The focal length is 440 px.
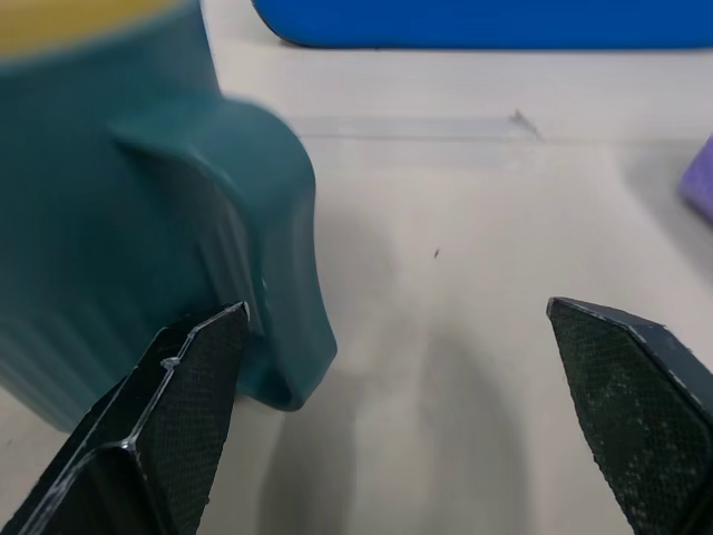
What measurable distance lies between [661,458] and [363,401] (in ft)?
0.232

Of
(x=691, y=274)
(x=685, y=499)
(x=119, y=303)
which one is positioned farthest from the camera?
(x=691, y=274)

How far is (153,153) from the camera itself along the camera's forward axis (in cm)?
6.6

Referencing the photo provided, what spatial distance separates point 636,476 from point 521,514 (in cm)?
4.0

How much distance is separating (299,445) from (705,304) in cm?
14.1

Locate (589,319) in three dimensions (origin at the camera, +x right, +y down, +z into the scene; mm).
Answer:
(46, 10, 84)

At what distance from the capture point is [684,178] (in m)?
0.179

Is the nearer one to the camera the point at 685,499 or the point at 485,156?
the point at 685,499

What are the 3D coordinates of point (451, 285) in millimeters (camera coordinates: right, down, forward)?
(34, 6, 147)

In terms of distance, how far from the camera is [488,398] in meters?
0.120

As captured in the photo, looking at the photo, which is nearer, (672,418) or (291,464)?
(672,418)

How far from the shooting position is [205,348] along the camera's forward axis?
75 millimetres

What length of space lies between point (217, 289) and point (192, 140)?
35 mm

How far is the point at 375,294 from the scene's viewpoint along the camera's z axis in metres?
0.145

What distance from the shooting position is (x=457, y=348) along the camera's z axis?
0.428ft

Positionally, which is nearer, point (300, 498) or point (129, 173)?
point (129, 173)

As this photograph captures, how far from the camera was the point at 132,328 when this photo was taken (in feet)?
0.282

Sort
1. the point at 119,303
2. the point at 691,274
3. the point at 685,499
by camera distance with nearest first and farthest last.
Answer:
the point at 685,499 → the point at 119,303 → the point at 691,274

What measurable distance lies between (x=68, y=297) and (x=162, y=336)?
0.71 inches

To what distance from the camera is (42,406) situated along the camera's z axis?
0.099 m

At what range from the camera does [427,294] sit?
14.5cm

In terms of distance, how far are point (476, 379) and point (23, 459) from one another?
12.1cm

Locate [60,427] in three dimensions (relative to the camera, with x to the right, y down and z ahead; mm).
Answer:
(-70, 39, 105)
